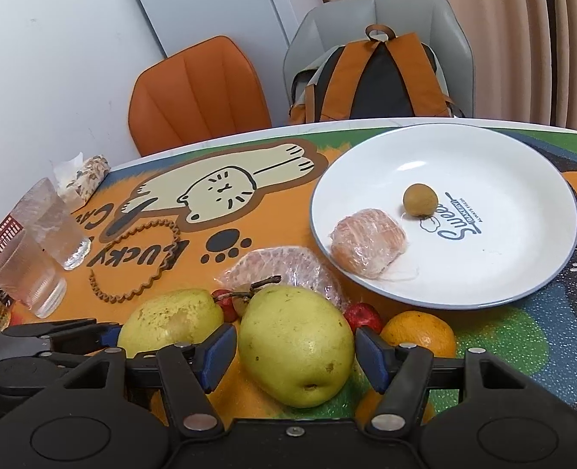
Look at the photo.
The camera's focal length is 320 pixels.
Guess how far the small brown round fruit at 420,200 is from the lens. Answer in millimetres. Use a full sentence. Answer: The distance between the lens and the small brown round fruit at 420,200 is 232 millimetres.
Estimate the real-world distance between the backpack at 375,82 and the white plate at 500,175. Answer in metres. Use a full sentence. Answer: The Euclidean distance from the backpack at 375,82 to the white plate at 500,175 measures 0.438 metres.
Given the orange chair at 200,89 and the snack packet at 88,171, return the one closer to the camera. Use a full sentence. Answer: The orange chair at 200,89 and the snack packet at 88,171 differ in depth, and the closer of them is the snack packet.
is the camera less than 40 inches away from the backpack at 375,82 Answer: Yes.
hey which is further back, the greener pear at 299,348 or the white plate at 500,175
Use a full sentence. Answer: Of the greener pear at 299,348 and the white plate at 500,175, the one with the larger depth is the white plate.
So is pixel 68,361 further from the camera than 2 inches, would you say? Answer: Yes.
